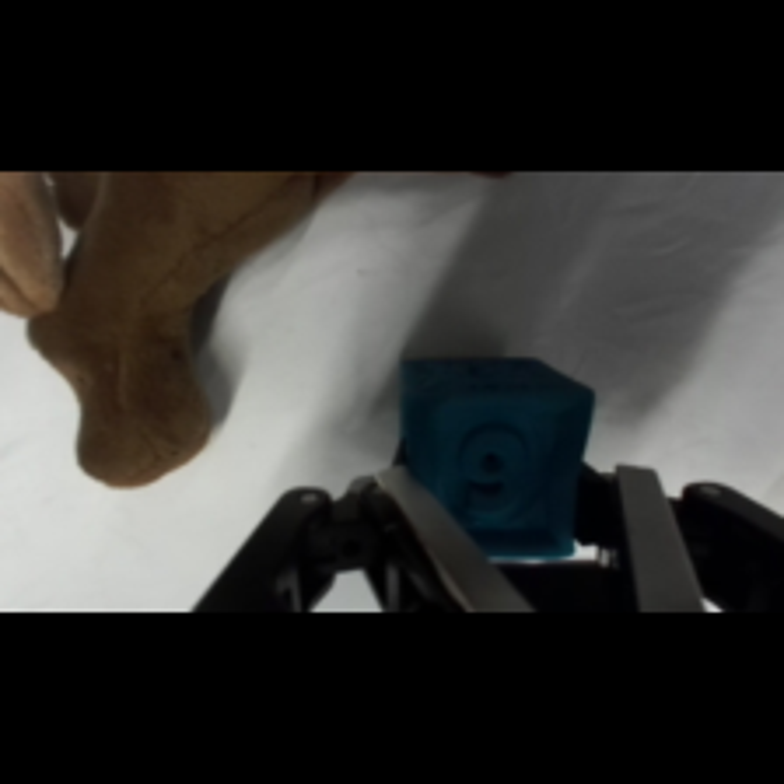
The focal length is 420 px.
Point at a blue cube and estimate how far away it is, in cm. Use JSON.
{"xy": [502, 446], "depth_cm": 12.4}
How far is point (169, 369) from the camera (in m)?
0.140
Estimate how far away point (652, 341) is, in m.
0.179
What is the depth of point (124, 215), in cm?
11.9
